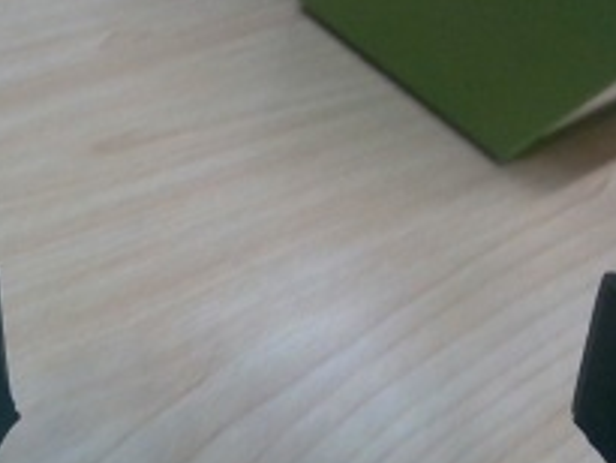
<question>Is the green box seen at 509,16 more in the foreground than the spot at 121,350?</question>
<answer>no</answer>
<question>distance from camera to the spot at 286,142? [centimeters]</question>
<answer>22.9</answer>
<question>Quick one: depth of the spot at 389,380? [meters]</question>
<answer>0.170</answer>
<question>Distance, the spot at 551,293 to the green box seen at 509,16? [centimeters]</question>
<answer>8.5</answer>
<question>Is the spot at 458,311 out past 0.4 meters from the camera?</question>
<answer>no</answer>
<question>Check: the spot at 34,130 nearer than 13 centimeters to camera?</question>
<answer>no</answer>
